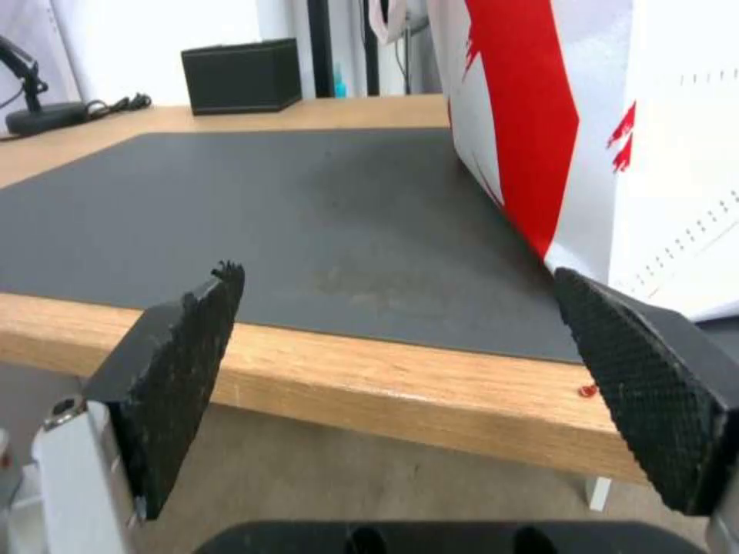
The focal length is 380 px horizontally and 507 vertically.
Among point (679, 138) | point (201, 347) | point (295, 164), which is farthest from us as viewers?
point (295, 164)

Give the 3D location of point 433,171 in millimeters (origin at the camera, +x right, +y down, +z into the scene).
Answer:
(70, -82, 415)

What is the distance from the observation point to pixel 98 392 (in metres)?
0.073

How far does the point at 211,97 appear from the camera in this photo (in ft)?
2.510

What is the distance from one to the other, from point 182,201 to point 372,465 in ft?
2.837

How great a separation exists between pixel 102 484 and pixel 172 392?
0.087 ft

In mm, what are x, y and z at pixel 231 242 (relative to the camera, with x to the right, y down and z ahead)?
(-121, -18, 326)

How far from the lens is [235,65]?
2.390ft

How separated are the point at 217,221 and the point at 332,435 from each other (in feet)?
3.044

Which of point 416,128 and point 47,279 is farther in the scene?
point 416,128

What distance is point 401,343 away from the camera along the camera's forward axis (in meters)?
0.223

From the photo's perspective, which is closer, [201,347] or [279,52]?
[201,347]

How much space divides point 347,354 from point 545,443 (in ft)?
0.362

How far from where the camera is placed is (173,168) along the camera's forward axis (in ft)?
1.645

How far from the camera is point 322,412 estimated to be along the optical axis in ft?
0.705

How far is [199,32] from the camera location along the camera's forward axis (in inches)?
33.86

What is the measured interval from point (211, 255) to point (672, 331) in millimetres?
305

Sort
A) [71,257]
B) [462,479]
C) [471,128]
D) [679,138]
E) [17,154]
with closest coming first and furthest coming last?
[679,138], [471,128], [71,257], [17,154], [462,479]

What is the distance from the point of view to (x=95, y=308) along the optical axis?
0.887 feet

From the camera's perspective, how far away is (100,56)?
0.942m

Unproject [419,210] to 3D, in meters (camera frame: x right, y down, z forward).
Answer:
(0.045, -0.042, 0.344)

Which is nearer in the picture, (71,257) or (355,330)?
(355,330)

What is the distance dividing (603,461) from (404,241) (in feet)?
0.577
